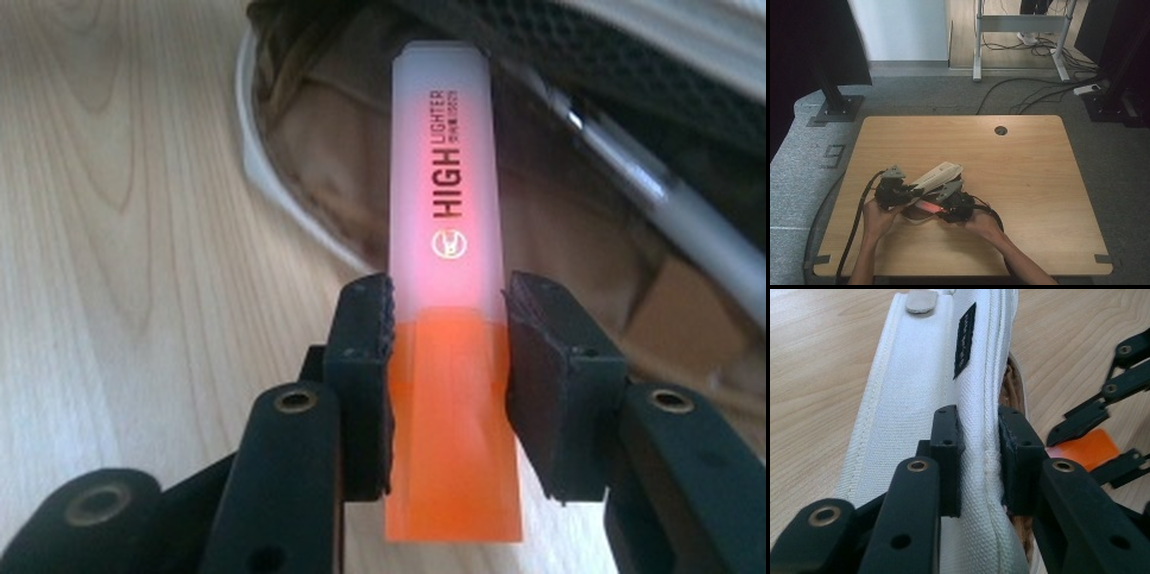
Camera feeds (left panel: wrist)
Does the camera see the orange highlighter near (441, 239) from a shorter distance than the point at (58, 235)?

yes

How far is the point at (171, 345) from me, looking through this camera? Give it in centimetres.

13.9 cm

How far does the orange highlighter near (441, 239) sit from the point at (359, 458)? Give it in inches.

1.6 in

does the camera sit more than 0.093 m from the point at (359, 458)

no

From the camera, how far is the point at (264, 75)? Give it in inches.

6.1 in

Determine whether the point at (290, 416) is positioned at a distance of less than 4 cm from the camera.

no

